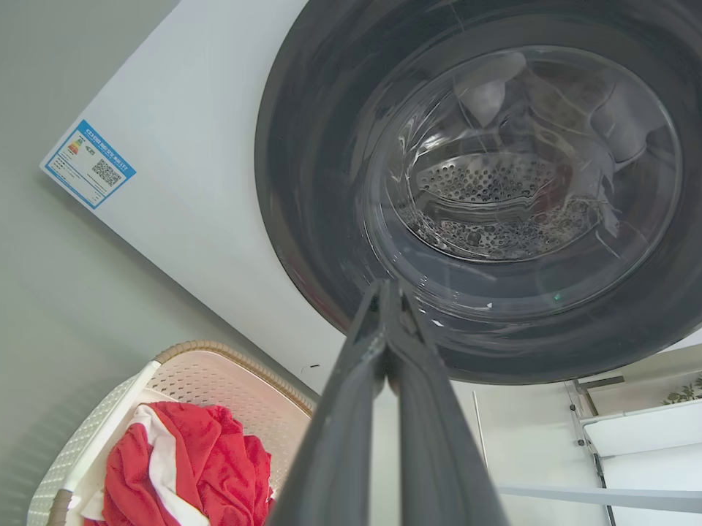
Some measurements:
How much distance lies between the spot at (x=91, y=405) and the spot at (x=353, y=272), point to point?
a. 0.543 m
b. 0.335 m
b
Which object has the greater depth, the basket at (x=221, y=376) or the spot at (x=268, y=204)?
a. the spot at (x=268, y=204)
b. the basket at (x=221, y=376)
b
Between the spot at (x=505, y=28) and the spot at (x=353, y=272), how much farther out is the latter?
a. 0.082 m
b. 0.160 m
b
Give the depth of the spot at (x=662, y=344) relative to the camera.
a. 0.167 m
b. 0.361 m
b
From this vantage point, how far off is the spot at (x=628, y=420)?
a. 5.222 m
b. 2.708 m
b
